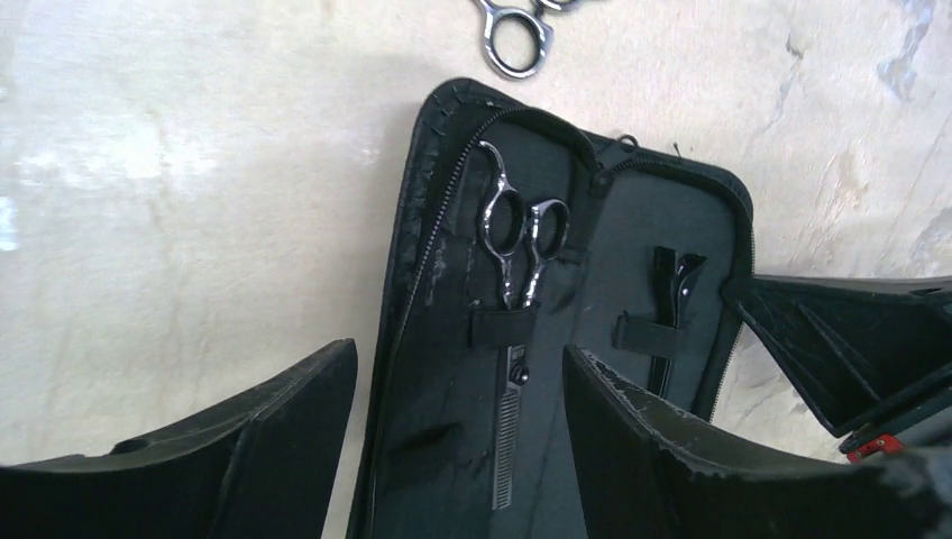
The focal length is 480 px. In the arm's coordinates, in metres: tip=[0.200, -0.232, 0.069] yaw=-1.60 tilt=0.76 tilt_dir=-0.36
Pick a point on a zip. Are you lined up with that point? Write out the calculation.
Zip: at (501, 115)
Where the gripper would land if lowered straight down: (433, 325)
Gap right in the image ≈ 0.024 m
Gap up in the image ≈ 0.077 m
Image right, in the arm's axes = (cos(yaw), sin(yaw)) = (cos(-1.60), sin(-1.60)) = (-0.029, -1.000)
Image up, in the arm's axes = (-sin(yaw), cos(yaw)) = (1.000, -0.029)
Move = gap right · image right + gap up · image up = 0.024 · (-0.029, -1.000) + 0.077 · (1.000, -0.029) = (0.076, -0.026) m
Goal = tip + move = (0.200, -0.232) + (0.076, -0.026) = (0.276, -0.258) m
Length of the move = √(0.076² + (-0.026)²) = 0.080 m
Lined up (within 0.02 m)? 0.080 ≥ 0.02, so no
